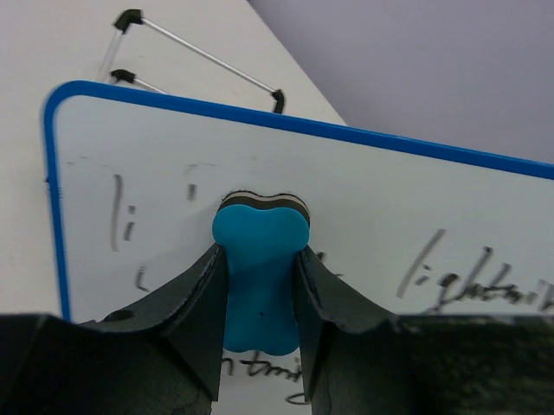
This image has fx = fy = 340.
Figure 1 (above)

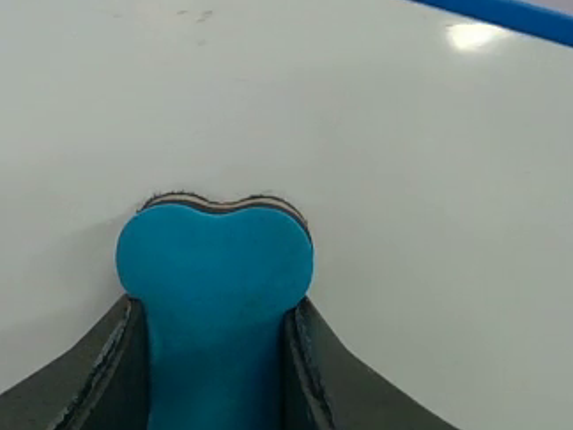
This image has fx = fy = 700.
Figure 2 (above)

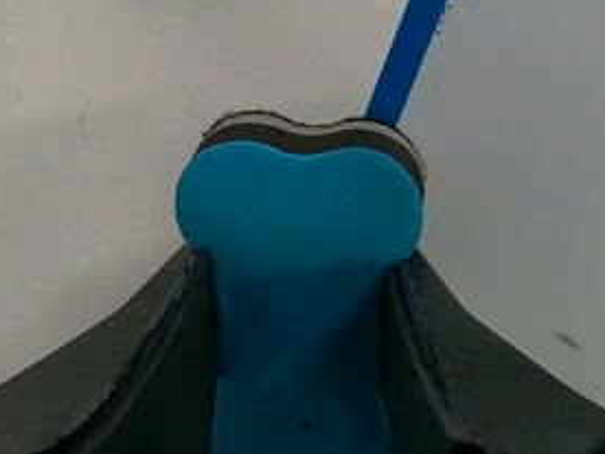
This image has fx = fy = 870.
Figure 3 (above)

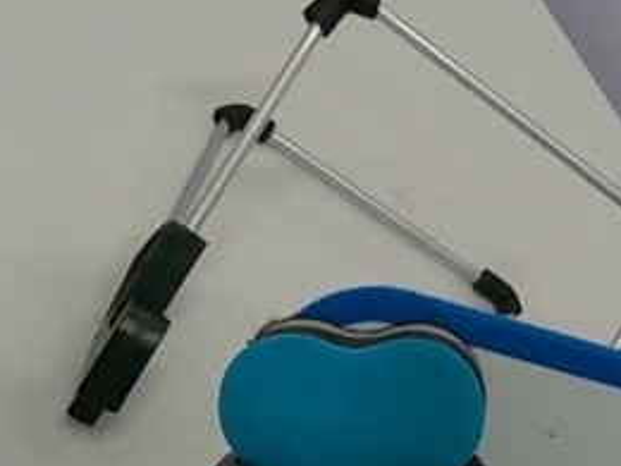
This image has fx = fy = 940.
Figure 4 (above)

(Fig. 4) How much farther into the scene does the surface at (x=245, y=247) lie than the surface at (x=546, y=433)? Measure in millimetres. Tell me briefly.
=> Looks like 220 millimetres.
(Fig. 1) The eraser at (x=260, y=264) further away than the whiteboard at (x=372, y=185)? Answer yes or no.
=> No
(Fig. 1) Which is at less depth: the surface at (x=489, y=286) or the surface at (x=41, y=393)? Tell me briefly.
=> The surface at (x=41, y=393) is closest.
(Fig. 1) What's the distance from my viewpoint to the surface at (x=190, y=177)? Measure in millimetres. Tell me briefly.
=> Maybe 142 millimetres.
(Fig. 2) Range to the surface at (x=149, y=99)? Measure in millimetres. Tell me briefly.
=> 146 millimetres, roughly.
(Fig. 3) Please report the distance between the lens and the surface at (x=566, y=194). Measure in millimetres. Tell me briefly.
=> Estimated at 143 millimetres.
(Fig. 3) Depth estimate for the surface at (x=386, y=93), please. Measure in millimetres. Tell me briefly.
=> About 139 millimetres from the camera.
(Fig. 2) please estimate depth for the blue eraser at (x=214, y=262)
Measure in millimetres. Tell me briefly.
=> About 132 millimetres from the camera.
